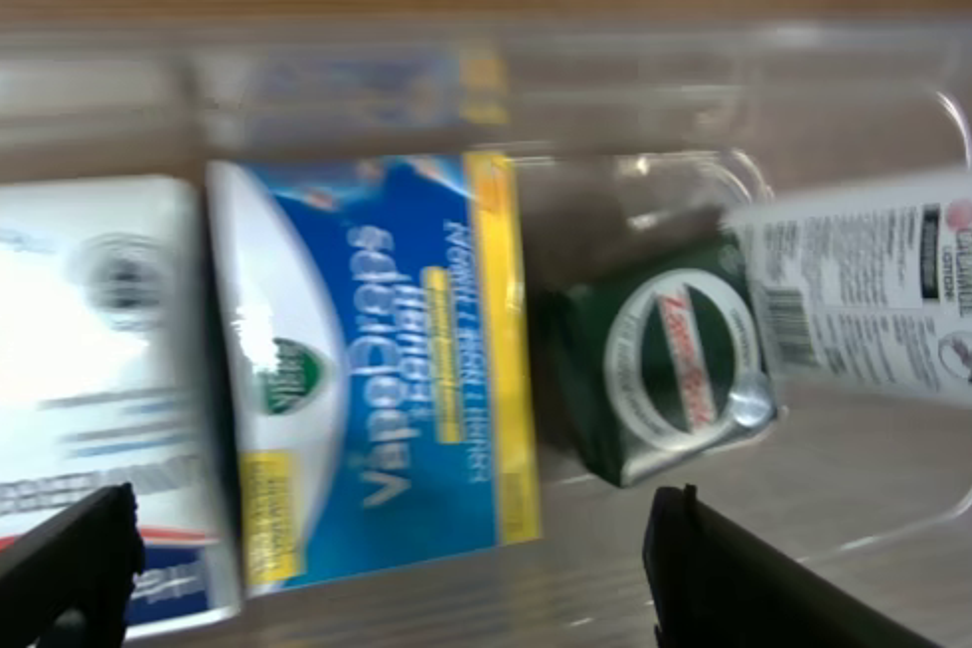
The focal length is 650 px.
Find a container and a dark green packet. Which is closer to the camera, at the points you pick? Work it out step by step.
Container: pixel (879, 486), depth ≈ 25.7 cm
Dark green packet: pixel (648, 330), depth ≈ 19.1 cm
Comparison: 19.1 < 25.7
Closer to the camera: dark green packet
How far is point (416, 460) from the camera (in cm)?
17.3
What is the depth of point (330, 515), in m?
0.166
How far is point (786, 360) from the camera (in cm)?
20.4
